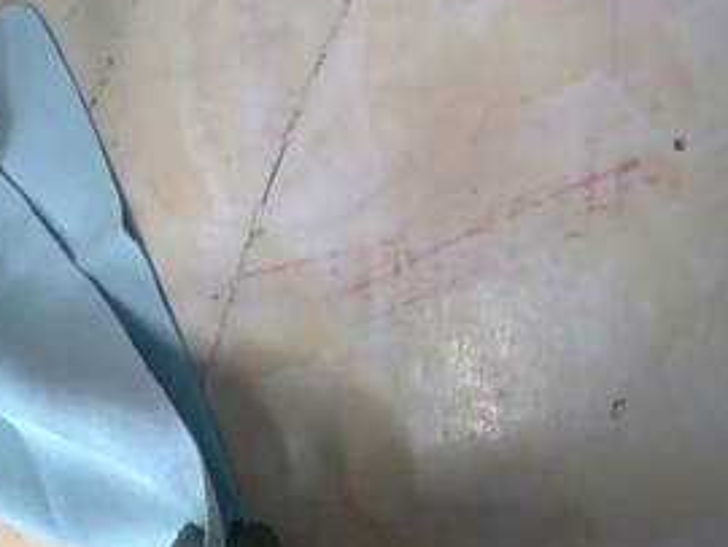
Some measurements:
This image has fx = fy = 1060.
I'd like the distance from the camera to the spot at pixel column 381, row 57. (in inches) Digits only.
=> 5.0
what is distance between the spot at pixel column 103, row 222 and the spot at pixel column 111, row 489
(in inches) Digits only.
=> 1.6
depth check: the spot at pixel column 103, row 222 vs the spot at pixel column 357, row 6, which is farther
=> spot at pixel column 103, row 222
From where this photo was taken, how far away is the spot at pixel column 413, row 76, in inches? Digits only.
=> 4.9
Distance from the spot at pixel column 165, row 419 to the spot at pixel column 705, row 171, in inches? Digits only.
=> 3.2
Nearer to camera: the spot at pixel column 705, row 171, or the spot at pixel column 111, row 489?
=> spot at pixel column 705, row 171
